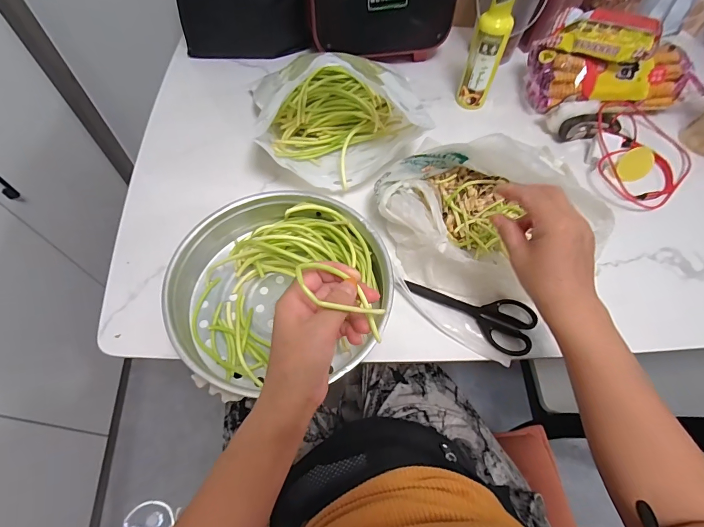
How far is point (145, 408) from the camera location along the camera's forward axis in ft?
3.636

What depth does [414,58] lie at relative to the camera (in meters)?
0.750

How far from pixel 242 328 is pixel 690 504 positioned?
1.421 ft

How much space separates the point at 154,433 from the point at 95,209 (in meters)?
0.697

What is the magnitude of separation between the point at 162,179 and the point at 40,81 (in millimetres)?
588

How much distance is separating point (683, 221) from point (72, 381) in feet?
4.273

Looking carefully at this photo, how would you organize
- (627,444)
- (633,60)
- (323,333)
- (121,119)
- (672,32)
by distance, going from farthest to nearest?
1. (121,119)
2. (672,32)
3. (633,60)
4. (627,444)
5. (323,333)

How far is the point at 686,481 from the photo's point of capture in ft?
0.942

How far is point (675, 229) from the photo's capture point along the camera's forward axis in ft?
2.127

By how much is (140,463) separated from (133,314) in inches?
34.07

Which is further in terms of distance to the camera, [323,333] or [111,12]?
[111,12]

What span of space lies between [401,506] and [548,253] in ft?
0.839

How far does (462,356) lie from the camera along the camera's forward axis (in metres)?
0.447

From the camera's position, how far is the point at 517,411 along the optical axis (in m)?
1.046

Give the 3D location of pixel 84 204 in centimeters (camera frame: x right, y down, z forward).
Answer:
(-72.3, -15.9, 96.5)

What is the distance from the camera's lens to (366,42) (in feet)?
2.230

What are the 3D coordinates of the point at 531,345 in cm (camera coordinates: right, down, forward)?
(21.5, 9.9, 44.4)

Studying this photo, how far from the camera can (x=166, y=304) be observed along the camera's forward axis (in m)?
0.397

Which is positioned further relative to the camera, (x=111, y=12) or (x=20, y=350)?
(x=111, y=12)

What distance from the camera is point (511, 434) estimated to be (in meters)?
0.649

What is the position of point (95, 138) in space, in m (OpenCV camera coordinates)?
(-0.740, -0.360, 1.038)

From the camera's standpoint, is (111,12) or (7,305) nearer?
(7,305)

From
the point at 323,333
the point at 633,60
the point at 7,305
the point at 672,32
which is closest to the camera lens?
the point at 323,333
